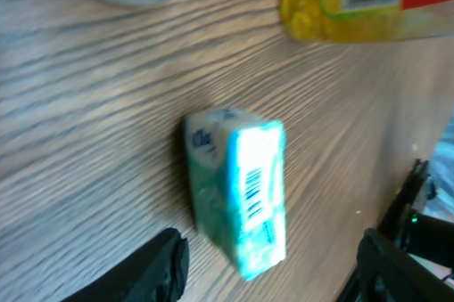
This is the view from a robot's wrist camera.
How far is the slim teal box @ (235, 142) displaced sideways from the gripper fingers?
Best guess: 1.0 cm left.
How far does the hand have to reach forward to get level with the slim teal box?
Estimated 3.3 cm.
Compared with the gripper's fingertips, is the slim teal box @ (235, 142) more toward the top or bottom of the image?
The slim teal box @ (235, 142) is nearer the top of the image than the gripper's fingertips.
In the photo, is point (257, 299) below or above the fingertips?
Point (257, 299) appears below the fingertips in the photo.
